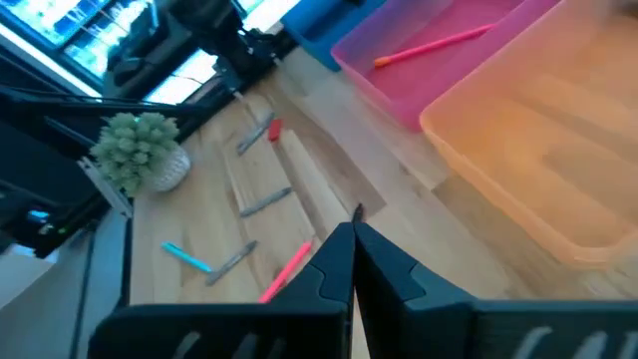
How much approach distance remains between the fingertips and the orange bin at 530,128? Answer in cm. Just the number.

23.0

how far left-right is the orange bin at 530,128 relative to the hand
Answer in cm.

right by 19.8

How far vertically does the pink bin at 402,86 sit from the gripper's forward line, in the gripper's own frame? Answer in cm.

up by 2.0

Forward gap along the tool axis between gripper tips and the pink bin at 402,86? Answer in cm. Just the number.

38.1

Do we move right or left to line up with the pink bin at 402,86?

right

